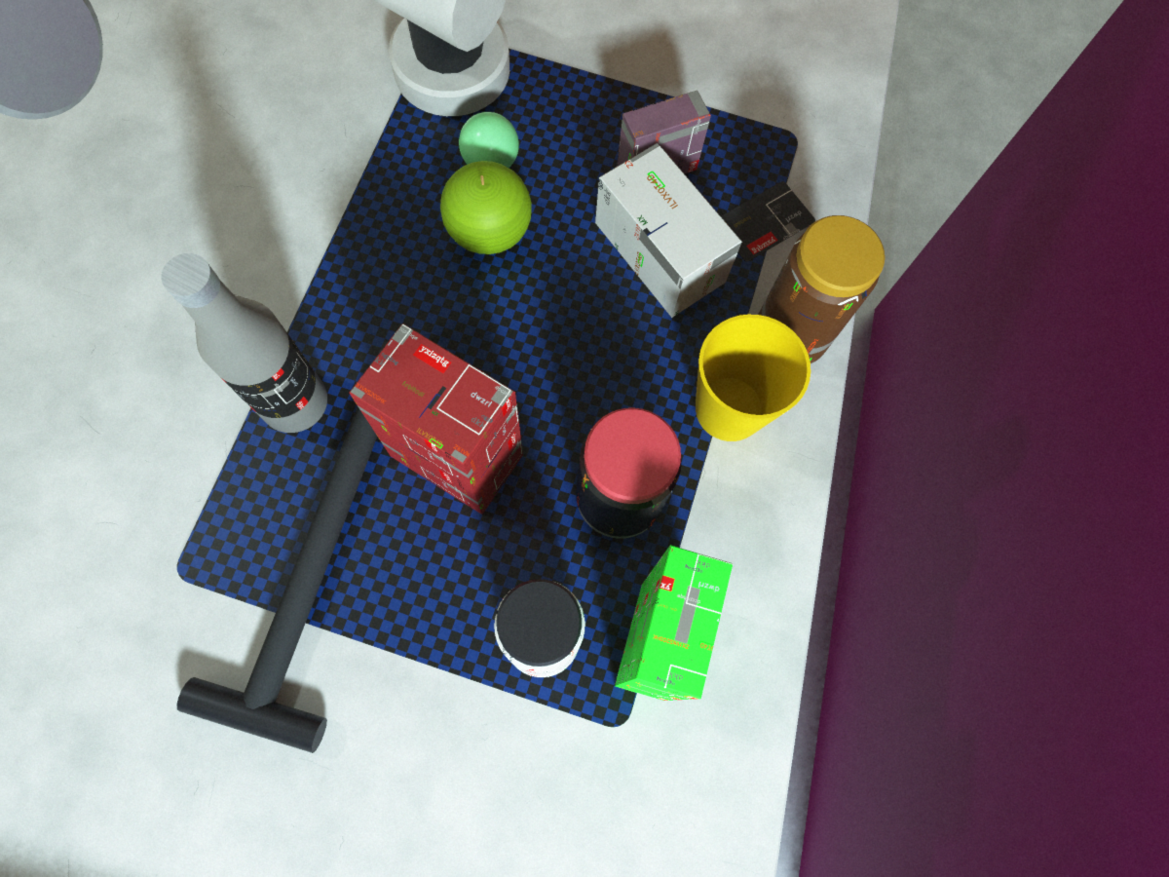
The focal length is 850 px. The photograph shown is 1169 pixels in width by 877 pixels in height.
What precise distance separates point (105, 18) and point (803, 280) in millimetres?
762

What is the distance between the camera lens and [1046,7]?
1907 mm

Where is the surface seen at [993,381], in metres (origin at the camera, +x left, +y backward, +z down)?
(-0.506, -1.049, -0.071)

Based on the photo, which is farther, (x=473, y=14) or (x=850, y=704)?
(x=850, y=704)

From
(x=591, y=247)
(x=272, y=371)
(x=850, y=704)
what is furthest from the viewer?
(x=850, y=704)

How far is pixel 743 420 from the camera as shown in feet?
2.186

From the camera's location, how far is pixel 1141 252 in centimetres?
79.2

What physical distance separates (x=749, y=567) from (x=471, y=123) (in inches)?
18.68

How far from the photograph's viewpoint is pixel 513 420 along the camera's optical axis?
25.17 inches

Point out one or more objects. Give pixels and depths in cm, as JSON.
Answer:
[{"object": "bottle", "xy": [246, 347], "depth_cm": 59.8}, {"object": "ball", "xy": [489, 139], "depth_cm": 78.0}]

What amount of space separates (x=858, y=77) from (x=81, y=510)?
2.791 feet

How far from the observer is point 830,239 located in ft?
2.131

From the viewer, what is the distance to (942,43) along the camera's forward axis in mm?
1867

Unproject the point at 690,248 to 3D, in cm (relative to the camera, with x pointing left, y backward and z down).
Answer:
(-9.1, -72.7, -16.3)

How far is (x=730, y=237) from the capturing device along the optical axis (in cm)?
73.2

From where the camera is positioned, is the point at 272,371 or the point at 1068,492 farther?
the point at 1068,492

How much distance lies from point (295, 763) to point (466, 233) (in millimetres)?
460

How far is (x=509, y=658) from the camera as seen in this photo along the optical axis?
0.569 meters
